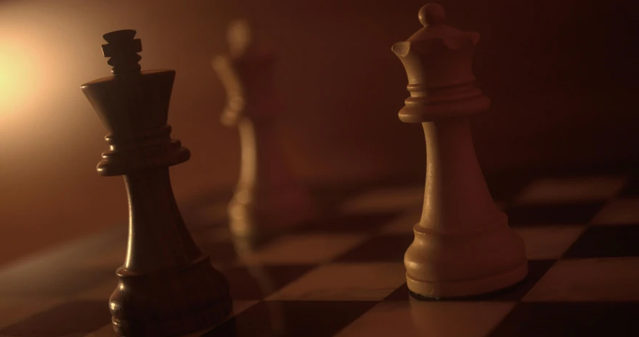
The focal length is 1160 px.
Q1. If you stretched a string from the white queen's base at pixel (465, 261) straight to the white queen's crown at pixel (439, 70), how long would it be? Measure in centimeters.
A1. 5.4

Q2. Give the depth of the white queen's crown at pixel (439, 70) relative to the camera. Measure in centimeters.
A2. 32.2

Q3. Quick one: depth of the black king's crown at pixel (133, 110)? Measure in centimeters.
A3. 33.4

